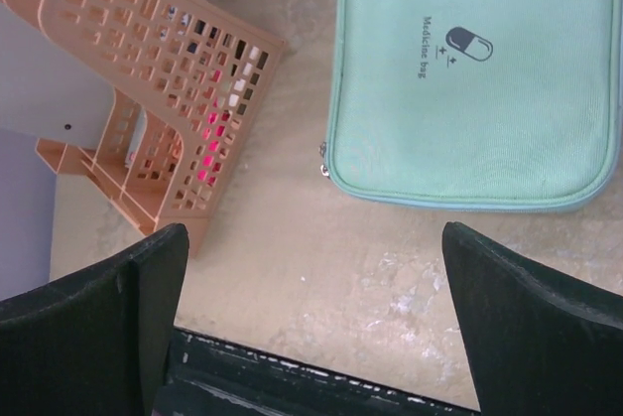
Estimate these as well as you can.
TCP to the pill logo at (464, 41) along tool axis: 8.6in.
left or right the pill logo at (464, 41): Right.
